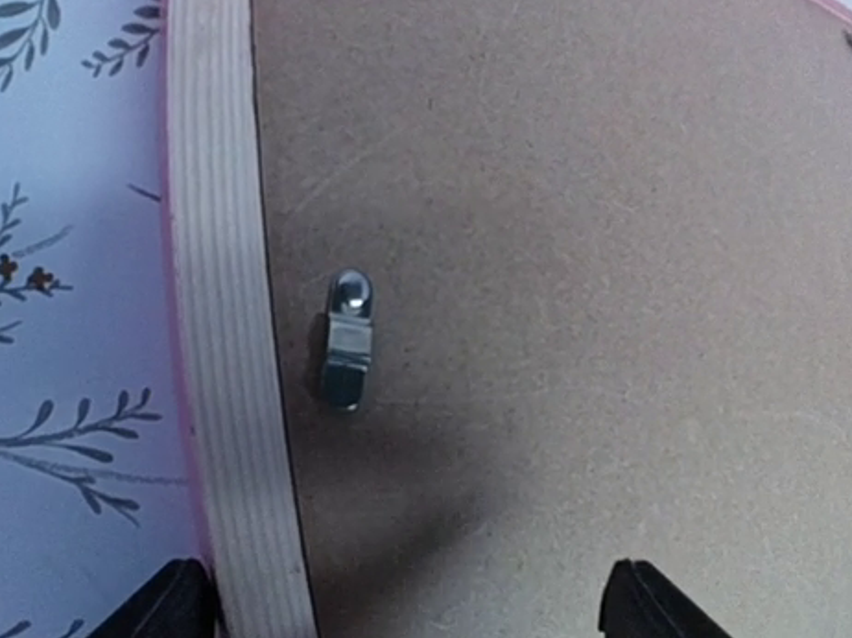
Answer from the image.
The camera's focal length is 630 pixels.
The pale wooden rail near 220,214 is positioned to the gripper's left.
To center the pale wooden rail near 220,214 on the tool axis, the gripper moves 0.033 meters left and 0.052 meters up.
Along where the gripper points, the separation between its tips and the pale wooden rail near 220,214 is 0.037 meters.
